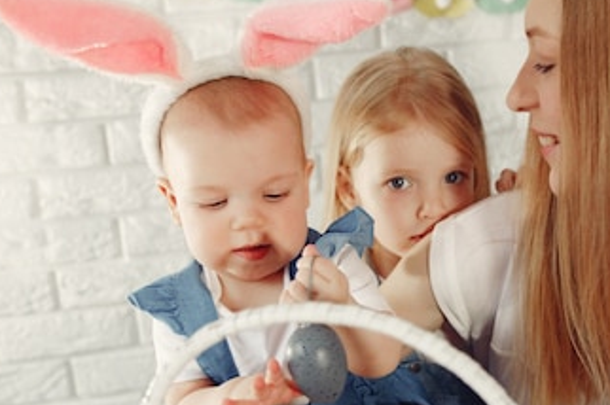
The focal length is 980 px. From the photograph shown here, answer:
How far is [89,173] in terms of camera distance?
2.13m

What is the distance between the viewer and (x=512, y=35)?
7.13 ft

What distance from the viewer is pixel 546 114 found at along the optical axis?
1124 mm

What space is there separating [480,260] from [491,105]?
3.14 ft

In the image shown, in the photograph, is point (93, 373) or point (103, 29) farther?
point (93, 373)

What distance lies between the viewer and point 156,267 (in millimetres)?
2180

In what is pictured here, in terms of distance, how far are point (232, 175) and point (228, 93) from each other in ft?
0.36

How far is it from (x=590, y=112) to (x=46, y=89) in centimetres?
137

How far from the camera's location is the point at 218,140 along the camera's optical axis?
120 centimetres

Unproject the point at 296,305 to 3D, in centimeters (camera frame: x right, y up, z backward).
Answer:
(-1, -7, -71)

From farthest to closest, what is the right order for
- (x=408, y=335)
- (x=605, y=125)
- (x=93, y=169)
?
(x=93, y=169) > (x=605, y=125) > (x=408, y=335)

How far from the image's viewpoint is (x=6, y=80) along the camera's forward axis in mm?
2092

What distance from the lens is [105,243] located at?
2.16 meters

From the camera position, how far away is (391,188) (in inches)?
65.0

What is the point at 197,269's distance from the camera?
51.9 inches

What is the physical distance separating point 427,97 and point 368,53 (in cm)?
51

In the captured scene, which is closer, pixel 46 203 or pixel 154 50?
pixel 154 50

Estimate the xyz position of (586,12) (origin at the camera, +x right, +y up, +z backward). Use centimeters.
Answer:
(30, 20, -102)

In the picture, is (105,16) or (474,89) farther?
(474,89)

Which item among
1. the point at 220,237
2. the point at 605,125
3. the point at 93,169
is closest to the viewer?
the point at 605,125

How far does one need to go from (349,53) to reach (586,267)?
3.80 feet

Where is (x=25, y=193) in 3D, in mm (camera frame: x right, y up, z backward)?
(-578, 15, -2135)

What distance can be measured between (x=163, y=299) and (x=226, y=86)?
28 centimetres
